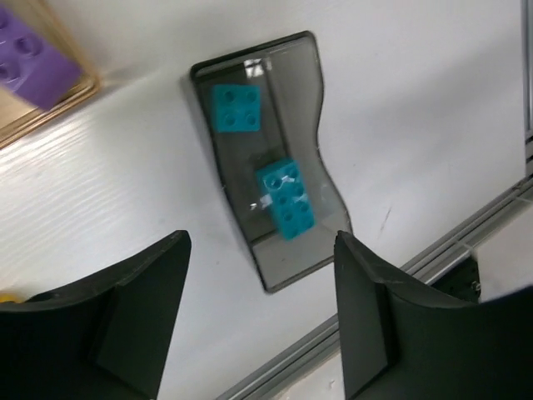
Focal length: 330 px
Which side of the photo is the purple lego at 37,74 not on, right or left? right
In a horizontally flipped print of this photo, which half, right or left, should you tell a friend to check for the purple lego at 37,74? right
